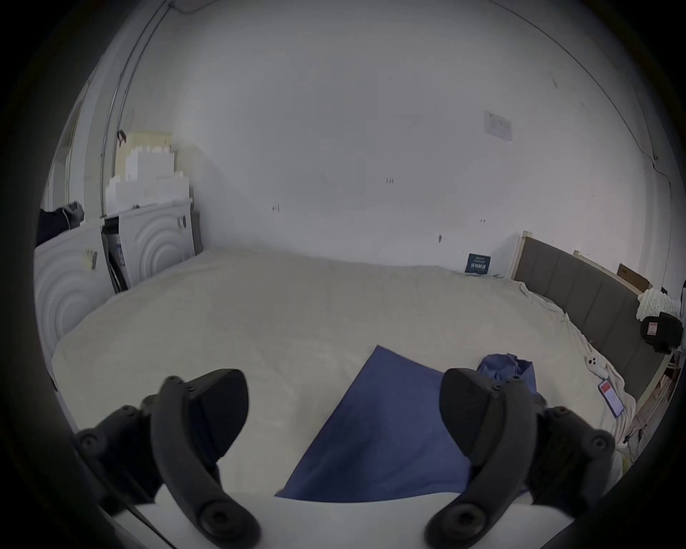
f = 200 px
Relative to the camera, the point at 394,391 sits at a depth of 36.6 cm.
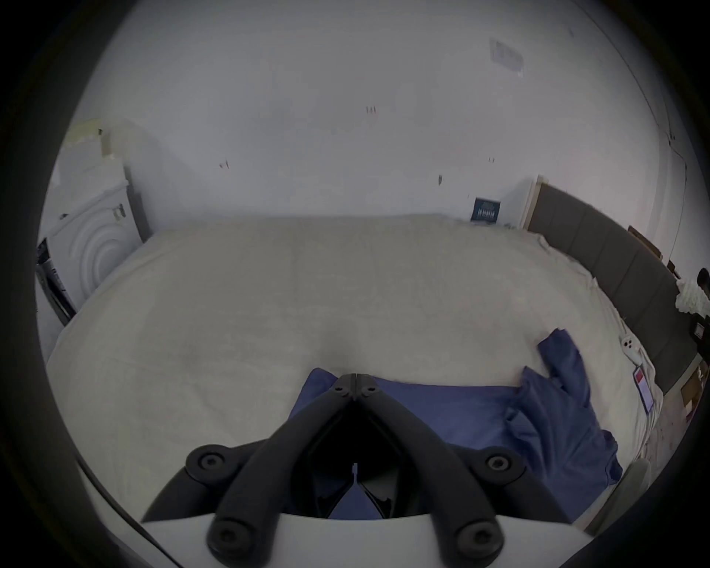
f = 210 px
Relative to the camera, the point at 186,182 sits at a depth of 73.3 cm.
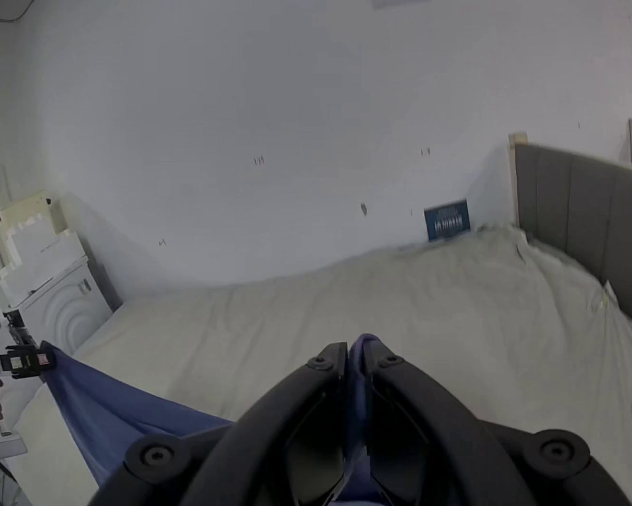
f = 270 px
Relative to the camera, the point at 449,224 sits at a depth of 98.3 cm.
